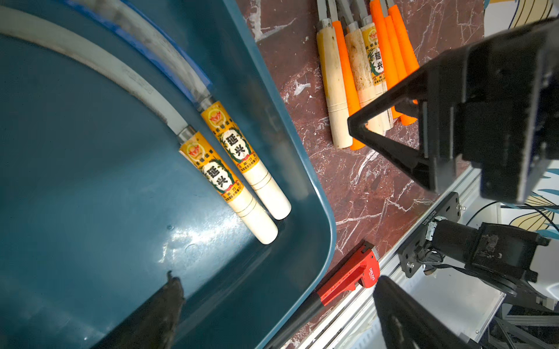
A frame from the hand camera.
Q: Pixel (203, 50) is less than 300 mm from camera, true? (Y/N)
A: Y.
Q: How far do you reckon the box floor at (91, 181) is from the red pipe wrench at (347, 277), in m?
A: Around 0.323 m.
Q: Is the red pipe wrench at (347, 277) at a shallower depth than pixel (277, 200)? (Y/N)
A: N.
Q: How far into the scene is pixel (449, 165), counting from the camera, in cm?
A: Around 10.4 cm.
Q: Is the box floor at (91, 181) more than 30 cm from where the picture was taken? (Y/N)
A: N.
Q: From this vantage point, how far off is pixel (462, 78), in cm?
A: Around 8.0 cm.
